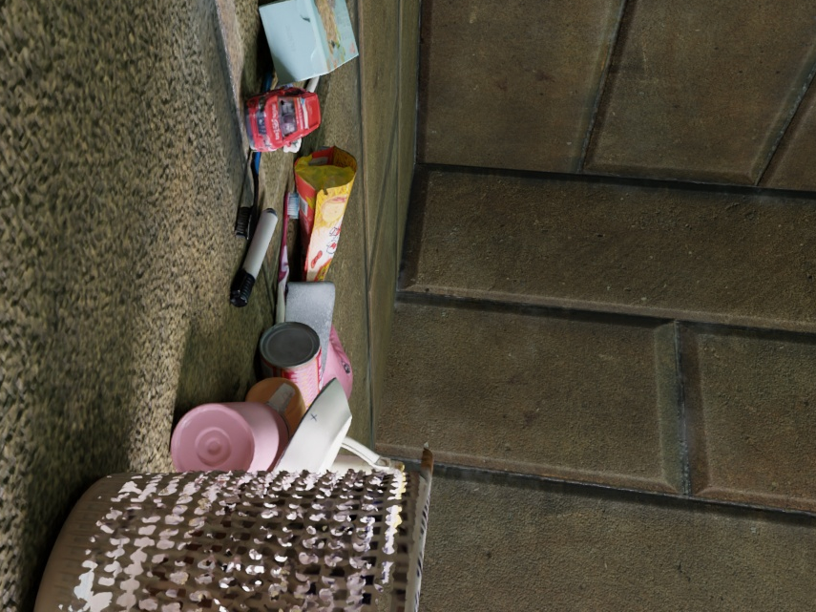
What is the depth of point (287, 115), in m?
0.772
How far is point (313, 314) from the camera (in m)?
1.041
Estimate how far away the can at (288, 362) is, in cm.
95.1
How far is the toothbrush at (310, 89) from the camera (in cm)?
101.6
